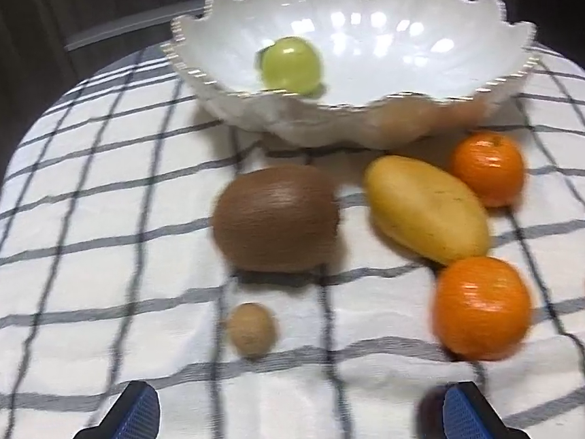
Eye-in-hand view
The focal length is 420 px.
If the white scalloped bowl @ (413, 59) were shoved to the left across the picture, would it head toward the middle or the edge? the middle
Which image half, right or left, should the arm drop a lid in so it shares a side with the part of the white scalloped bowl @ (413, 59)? right
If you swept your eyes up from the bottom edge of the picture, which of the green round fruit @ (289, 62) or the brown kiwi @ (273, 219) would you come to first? the brown kiwi
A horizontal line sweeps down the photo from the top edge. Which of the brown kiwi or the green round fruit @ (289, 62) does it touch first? the green round fruit
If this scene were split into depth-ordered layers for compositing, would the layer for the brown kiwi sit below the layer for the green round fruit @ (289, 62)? no
